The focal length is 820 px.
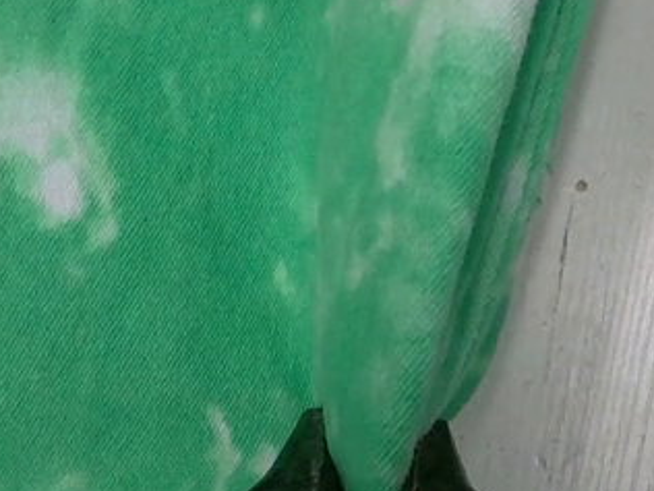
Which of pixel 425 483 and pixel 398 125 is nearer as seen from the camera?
pixel 425 483

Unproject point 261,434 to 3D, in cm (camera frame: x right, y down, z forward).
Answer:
(-1.1, 3.1, 13.3)

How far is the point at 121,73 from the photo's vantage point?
15.0 cm

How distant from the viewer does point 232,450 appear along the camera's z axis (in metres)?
0.134

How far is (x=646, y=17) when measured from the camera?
0.172 metres

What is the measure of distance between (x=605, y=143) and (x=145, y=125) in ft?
0.300

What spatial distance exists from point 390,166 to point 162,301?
0.148ft

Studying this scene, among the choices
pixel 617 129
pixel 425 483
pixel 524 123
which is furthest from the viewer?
pixel 617 129

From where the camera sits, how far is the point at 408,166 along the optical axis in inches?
5.05

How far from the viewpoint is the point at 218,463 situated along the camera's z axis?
0.440 ft

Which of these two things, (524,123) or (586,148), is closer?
(524,123)

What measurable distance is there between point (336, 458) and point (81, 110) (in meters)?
0.076

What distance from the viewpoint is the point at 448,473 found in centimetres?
10.7

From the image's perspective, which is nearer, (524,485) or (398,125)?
(398,125)

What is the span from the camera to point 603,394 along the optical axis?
0.525 ft

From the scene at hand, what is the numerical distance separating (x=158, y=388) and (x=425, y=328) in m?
0.047

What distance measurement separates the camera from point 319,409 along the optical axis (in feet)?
0.434

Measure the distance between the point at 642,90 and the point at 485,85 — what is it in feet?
0.210

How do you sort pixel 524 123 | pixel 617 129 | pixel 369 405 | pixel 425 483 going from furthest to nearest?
1. pixel 617 129
2. pixel 524 123
3. pixel 369 405
4. pixel 425 483

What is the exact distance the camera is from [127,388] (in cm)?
13.9

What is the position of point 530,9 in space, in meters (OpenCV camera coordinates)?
(0.031, -0.035, 0.124)

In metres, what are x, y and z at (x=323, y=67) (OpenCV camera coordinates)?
(0.000, -0.030, 0.143)

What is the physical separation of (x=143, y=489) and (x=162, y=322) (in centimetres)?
2.8
